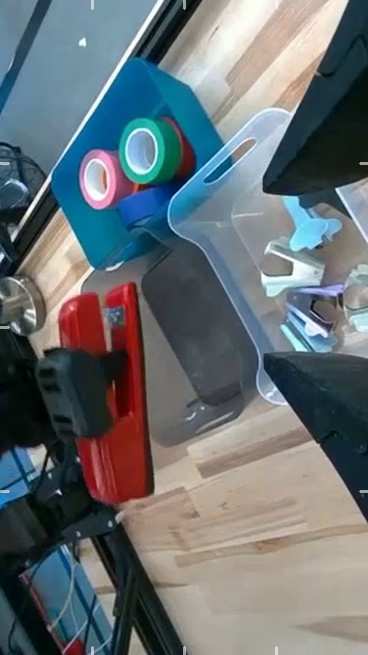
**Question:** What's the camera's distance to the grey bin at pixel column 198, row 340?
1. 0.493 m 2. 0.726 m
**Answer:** 1.

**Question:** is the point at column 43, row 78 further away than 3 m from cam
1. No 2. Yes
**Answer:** 1.

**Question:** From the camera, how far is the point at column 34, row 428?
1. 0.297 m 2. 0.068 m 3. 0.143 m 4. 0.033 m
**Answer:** 1.

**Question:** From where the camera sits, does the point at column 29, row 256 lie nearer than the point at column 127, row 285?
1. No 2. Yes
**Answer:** 1.

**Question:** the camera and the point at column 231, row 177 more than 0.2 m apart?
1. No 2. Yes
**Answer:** 2.

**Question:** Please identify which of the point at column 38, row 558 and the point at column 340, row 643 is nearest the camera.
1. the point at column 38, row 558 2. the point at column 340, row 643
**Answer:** 2.

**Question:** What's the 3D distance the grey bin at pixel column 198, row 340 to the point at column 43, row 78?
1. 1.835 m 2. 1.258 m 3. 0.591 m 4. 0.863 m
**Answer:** 1.

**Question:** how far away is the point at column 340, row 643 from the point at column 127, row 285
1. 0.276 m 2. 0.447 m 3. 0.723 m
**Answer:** 2.

